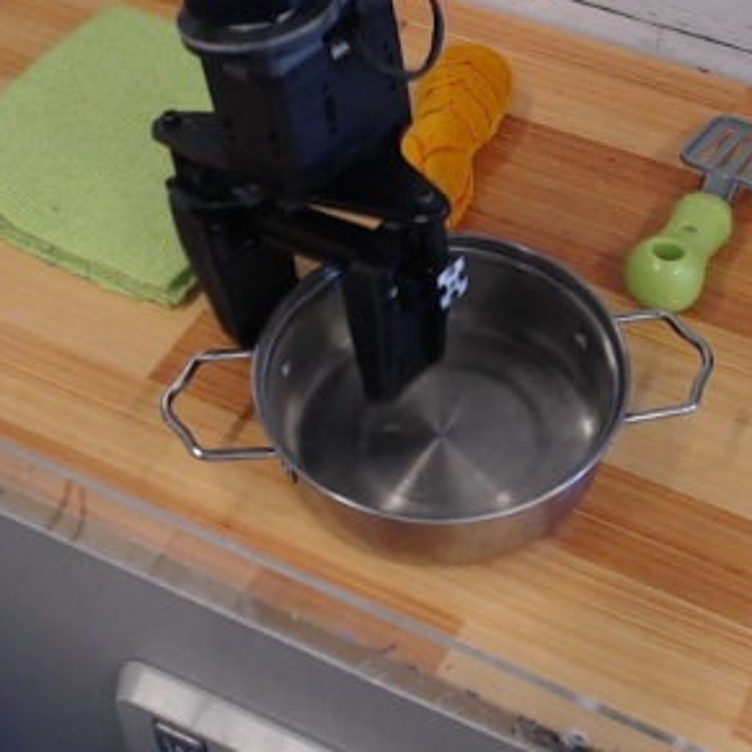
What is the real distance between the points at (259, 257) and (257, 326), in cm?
2.2
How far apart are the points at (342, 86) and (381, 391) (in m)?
0.083
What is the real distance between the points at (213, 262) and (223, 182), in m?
0.023
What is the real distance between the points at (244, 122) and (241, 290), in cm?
6.9
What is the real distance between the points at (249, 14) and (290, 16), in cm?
1.0
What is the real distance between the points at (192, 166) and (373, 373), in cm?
7.9
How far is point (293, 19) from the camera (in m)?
0.377
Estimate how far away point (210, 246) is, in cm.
43.8
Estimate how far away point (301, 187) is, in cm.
40.1
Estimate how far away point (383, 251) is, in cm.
39.7
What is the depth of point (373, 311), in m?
0.402
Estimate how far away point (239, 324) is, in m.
0.455
